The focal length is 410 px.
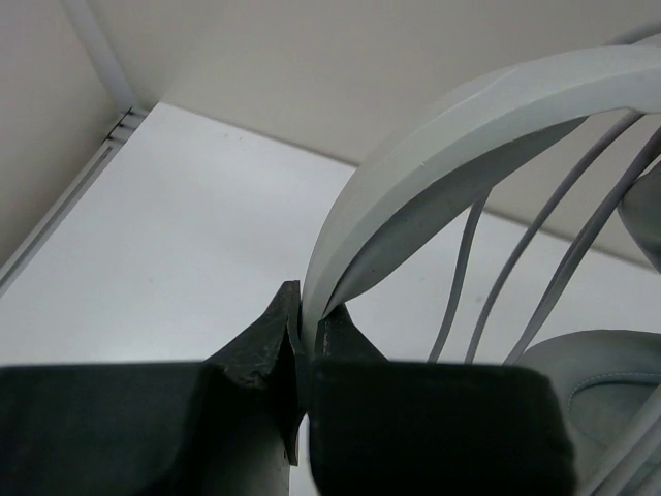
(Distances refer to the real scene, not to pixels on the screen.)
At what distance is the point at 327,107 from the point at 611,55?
497 millimetres

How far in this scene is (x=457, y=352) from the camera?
1.687 ft

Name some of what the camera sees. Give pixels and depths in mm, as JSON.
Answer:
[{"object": "headband", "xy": [465, 134], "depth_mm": 87}, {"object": "ear cup", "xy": [604, 362], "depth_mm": 177}]

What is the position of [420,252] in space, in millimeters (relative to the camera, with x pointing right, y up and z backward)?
(128, -1, -576)

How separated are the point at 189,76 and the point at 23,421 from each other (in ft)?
2.144

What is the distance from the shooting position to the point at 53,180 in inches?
23.15

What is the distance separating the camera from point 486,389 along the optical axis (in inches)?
1.32

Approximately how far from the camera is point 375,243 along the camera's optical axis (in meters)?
0.104

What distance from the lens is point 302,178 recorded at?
24.33 inches

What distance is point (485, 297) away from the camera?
55.2cm

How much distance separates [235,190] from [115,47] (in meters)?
0.281

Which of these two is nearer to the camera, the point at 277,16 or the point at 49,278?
the point at 277,16

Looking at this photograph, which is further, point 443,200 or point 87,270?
point 87,270

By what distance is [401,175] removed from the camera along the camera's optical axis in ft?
0.303

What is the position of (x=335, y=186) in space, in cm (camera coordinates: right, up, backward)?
(0.7, 9.9, -61.6)

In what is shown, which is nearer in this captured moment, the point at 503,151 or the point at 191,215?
the point at 503,151

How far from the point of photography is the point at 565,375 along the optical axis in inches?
7.06
